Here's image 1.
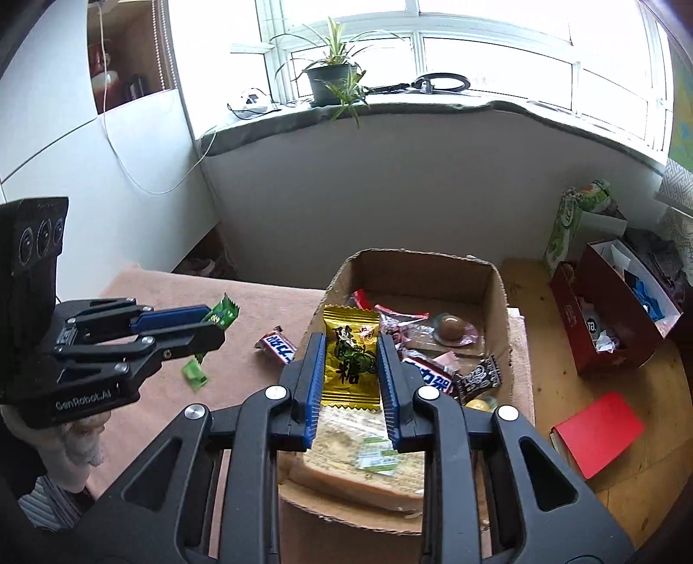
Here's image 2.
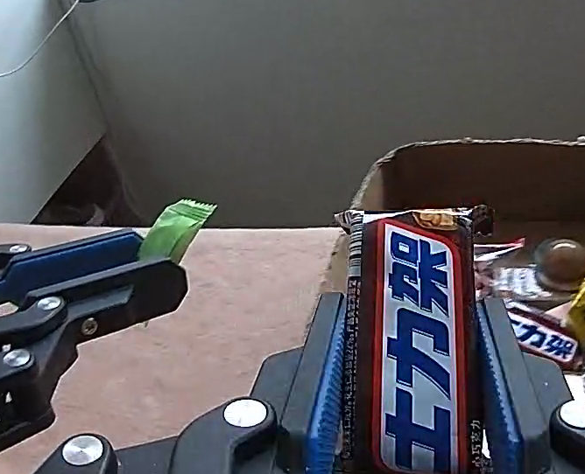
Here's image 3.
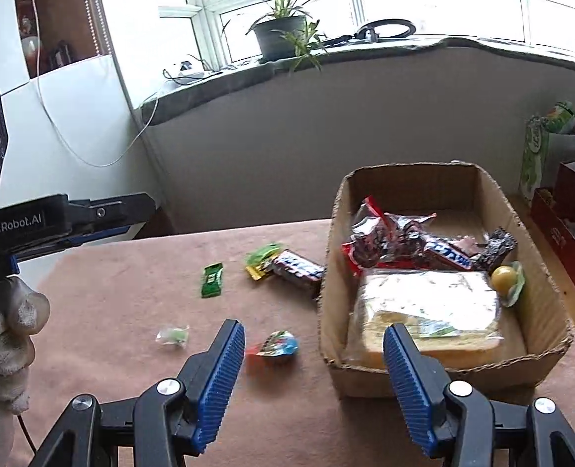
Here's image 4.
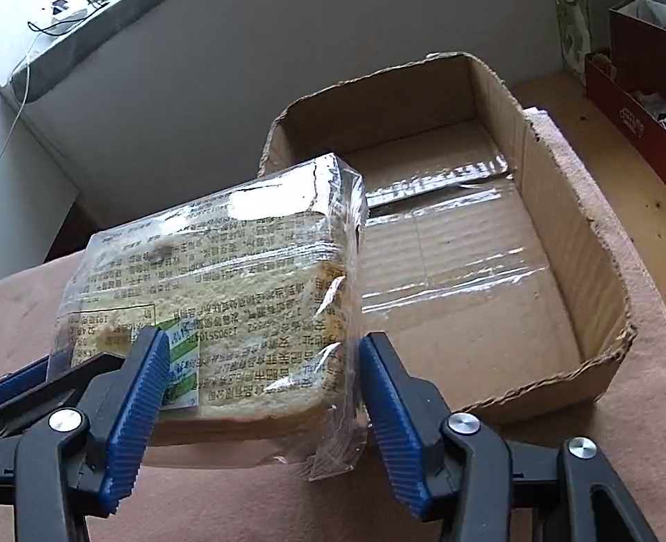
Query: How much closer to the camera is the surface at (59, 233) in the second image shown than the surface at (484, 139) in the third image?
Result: 163 mm.
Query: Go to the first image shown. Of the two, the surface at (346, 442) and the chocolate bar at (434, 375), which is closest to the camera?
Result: The surface at (346, 442).
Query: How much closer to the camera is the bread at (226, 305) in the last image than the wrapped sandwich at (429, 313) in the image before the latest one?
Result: 83 mm.
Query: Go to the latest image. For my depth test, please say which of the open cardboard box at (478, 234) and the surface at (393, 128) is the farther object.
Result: The surface at (393, 128).
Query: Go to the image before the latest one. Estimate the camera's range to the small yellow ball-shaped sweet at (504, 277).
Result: 212 mm.
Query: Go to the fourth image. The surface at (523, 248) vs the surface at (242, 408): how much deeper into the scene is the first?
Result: 143 mm.
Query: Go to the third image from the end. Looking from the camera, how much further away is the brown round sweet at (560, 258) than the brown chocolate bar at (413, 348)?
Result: 190 mm.
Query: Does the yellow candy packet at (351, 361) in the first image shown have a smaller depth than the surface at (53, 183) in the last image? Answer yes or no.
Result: Yes.
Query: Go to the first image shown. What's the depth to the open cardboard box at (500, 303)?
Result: 226 mm.
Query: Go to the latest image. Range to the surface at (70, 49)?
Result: 611 mm.
